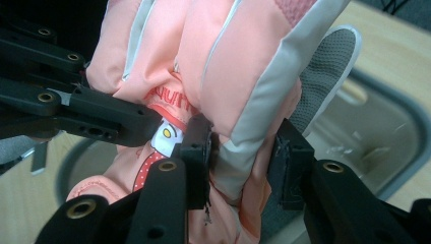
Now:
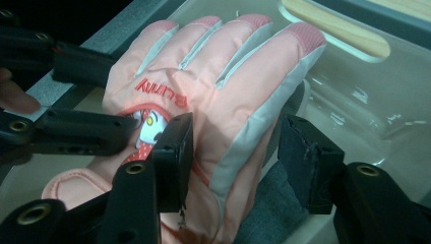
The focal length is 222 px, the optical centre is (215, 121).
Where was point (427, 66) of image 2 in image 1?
[387, 111]
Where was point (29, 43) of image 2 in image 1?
moved
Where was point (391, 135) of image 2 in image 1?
[368, 159]
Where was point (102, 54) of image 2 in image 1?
moved
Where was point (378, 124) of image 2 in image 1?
[359, 150]
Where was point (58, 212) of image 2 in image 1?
on the gripper
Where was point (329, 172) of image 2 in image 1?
on the gripper
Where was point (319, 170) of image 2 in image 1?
on the gripper
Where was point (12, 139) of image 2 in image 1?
on the gripper
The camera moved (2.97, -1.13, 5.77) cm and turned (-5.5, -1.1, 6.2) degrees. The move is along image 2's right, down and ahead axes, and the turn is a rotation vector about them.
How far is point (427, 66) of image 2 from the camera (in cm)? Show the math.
Same point in image 1: (387, 111)
Lens distortion: small
Without the rotation = (387, 111) rotated by (5.5, 1.1, -6.2) degrees = (393, 70)
Shift in x = 393 - 427 = -34 px
Pixels from centre = 393 - 215 = 178 px
Depth = (focal length * move right - pixels from centre * move ahead) / shift = (222 * 2.97 - 178 * 5.77) / (-34) = (659.34 - 1027.06) / (-34) = -367.72 / (-34) = 10.8 cm
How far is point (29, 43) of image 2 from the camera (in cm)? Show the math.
Same point in image 1: it moved, so can't triangulate
Estimated depth ≈ 12.0 cm
